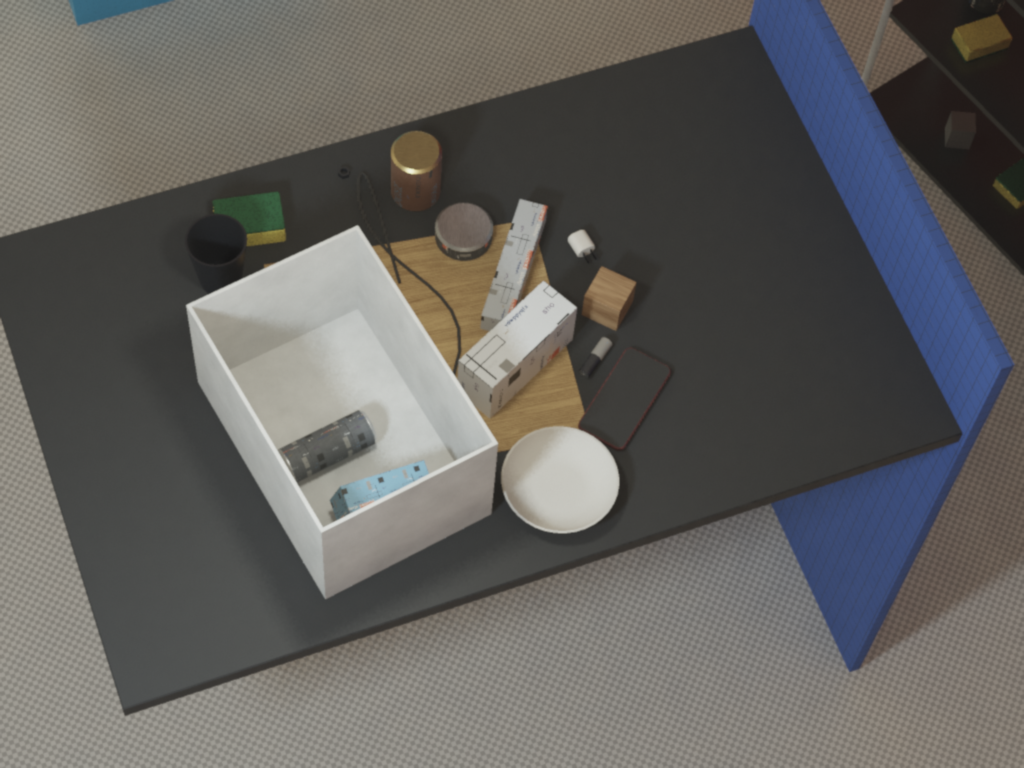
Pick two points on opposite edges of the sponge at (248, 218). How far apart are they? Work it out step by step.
Physical size ≈ 7.2 cm
Edges: (246, 196), (252, 244)
Size in pixels = √((252 - 246)² + (244 - 196)²) = 48 px
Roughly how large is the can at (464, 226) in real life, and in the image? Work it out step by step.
Physical size ≈ 8.9 cm
Edges: (464, 202), (464, 260)
Size in pixels = 260 - 202 = 58 px
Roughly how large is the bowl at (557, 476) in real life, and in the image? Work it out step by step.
Physical size ≈ 16.0 cm
Edges: (520, 439), (600, 519)
Size in pixels = √((600 - 520)² + (519 - 439)²) = 113 px
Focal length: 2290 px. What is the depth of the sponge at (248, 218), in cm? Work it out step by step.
Depth = focal length × physical size / size in pixels = 2290 × 7.2 / 48 = 343.5 cm
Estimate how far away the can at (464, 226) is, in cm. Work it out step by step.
Depth = focal length × physical size / size in pixels = 2290 × 8.9 / 58 = 351.4 cm
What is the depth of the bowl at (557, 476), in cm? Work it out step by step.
Depth = focal length × physical size / size in pixels = 2290 × 16.0 / 113 = 324.2 cm
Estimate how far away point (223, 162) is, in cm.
453.0
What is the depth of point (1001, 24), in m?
4.346
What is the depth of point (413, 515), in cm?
302.5
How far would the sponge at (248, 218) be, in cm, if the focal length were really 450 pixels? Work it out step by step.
Depth = focal length × physical size / size in pixels = 450 × 7.2 / 48 = 67.5 cm
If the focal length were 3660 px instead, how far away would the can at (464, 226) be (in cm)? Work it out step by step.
Depth = focal length × physical size / size in pixels = 3660 × 8.9 / 58 = 561.6 cm
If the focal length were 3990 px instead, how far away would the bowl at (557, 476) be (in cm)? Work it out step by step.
Depth = focal length × physical size / size in pixels = 3990 × 16.0 / 113 = 565.0 cm
